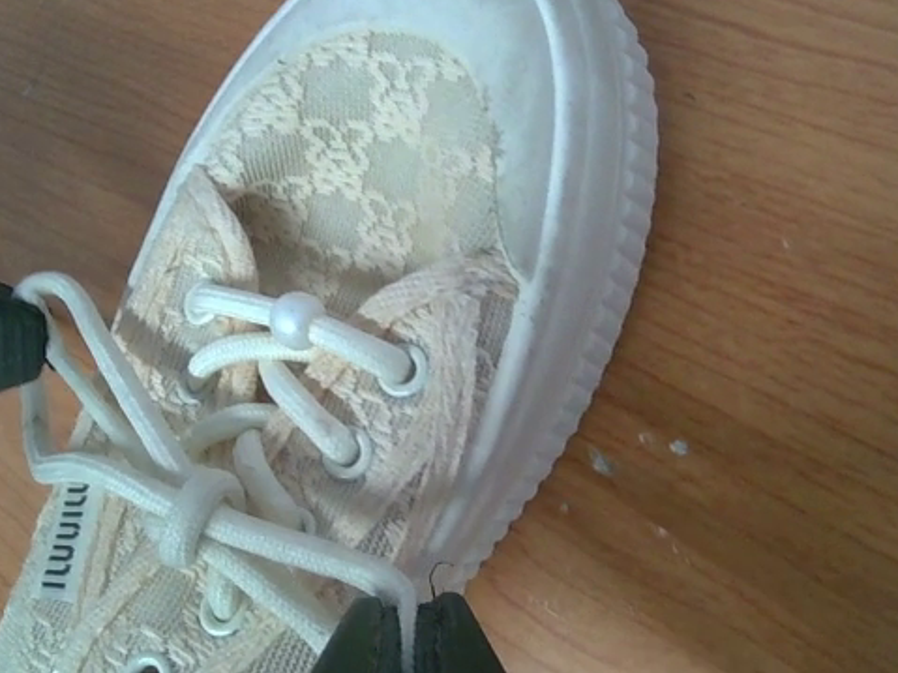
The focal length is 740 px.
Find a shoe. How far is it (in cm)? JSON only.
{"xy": [353, 358], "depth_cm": 11.7}
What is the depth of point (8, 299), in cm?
15.0
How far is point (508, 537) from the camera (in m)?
0.157
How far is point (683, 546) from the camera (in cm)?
14.2
